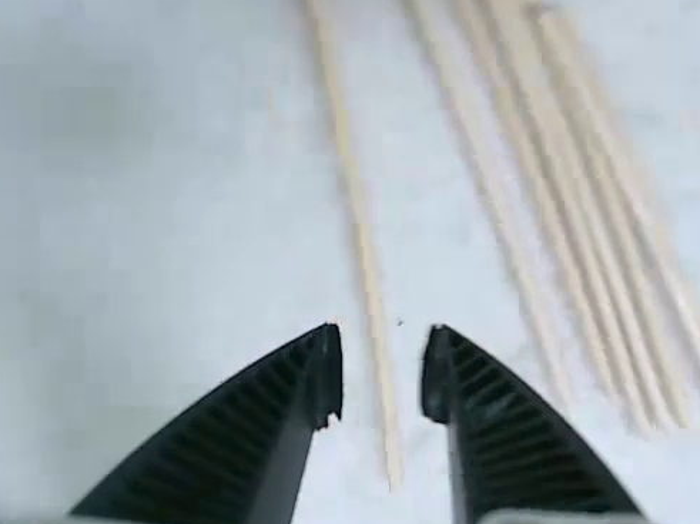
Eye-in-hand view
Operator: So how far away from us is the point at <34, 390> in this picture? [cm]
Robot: Around 22.6 centimeters.
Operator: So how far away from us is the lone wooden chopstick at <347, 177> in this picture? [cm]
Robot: Around 21.9 centimeters.
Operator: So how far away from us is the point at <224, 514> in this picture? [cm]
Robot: Around 8.6 centimeters.
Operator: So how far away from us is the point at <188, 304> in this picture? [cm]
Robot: Around 22.4 centimeters.
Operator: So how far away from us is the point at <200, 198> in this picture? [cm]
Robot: Around 21.7 centimeters.
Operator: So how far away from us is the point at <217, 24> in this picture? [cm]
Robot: Around 20.7 centimeters.
